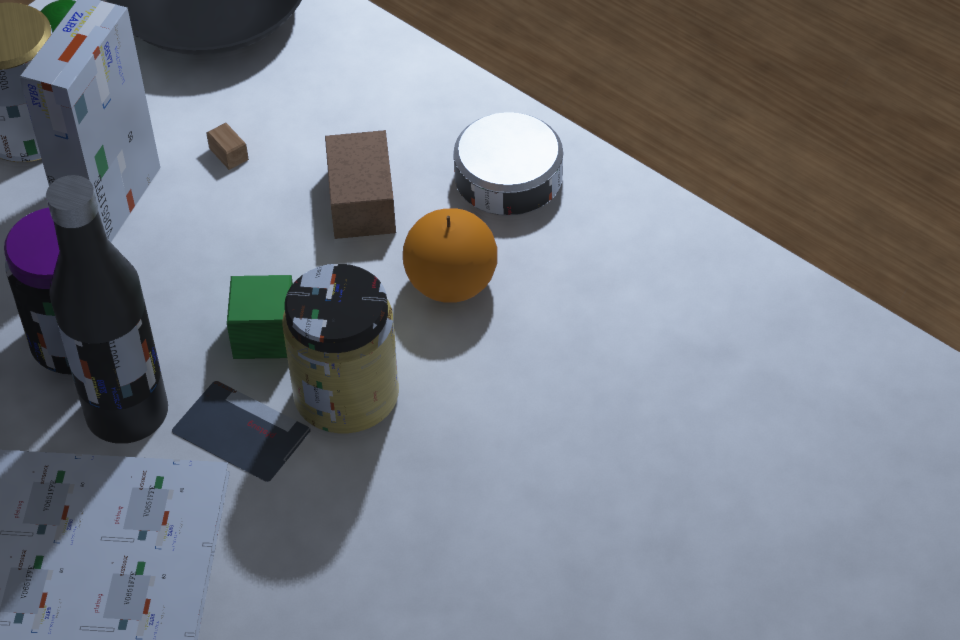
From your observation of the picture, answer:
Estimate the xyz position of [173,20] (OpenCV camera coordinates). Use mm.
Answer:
(-259, -253, 1707)

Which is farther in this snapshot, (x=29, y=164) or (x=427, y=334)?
(x=29, y=164)

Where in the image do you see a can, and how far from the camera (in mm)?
(508, 163), 1553 mm

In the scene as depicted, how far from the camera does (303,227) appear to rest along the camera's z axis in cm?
156.3

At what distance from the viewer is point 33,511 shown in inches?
54.63

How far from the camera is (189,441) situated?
4.711ft

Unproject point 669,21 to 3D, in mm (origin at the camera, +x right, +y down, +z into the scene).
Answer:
(273, -430, 2913)

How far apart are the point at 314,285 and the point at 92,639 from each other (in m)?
0.28

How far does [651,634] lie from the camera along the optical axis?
1.33m

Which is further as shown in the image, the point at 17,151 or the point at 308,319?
the point at 17,151

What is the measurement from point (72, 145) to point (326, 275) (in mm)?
226

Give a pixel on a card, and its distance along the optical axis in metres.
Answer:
[241, 431], 1.441 metres

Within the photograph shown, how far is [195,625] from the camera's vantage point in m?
1.33

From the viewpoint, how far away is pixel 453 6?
9.651 feet

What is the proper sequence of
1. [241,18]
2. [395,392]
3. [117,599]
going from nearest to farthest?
[117,599], [395,392], [241,18]

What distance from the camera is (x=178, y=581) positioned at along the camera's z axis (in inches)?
53.16

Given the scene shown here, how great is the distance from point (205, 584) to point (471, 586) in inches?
7.05

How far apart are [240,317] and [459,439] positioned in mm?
180

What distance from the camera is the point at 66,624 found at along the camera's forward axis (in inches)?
52.40
